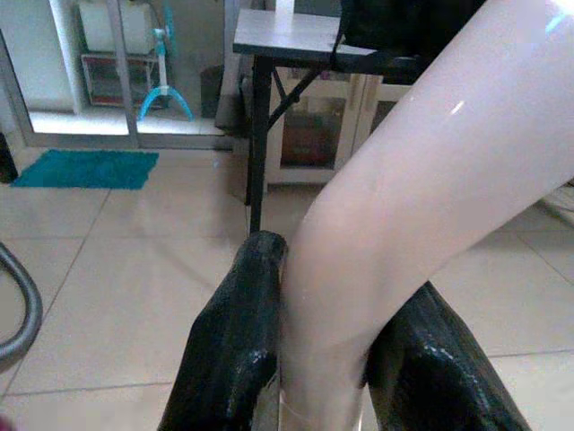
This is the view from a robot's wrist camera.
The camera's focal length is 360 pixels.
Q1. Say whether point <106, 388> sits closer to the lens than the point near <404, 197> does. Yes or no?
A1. no

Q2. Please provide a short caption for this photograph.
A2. A pale, glossy object between black gripper fingers indoors

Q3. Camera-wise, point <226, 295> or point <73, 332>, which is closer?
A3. point <226, 295>

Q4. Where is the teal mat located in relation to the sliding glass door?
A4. The teal mat is on the floor in front of the sliding glass door.

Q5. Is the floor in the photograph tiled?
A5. Yes, it is tiled.

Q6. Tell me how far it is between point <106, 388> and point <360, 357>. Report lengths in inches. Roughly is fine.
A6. 34 inches

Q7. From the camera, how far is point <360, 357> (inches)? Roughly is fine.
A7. 3 inches

